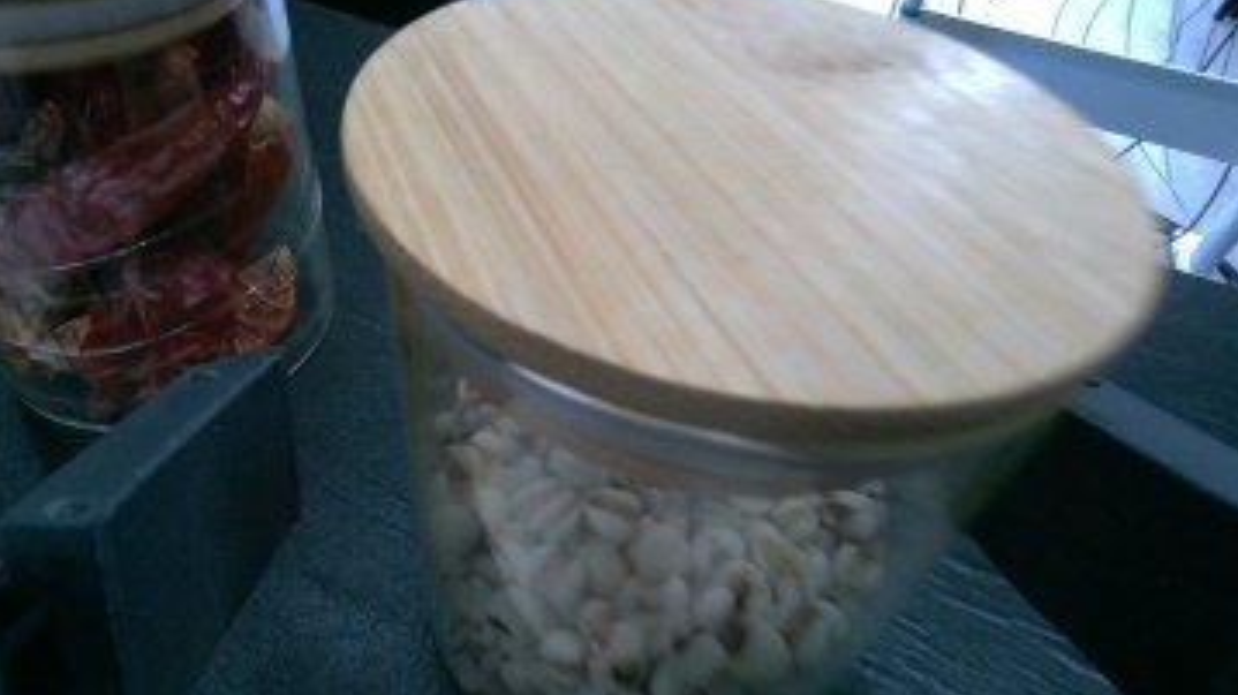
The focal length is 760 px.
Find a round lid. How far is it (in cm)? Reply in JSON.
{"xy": [752, 209], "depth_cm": 5.4}
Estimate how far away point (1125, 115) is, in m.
1.413
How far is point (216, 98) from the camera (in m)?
0.106
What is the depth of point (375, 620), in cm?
10.9
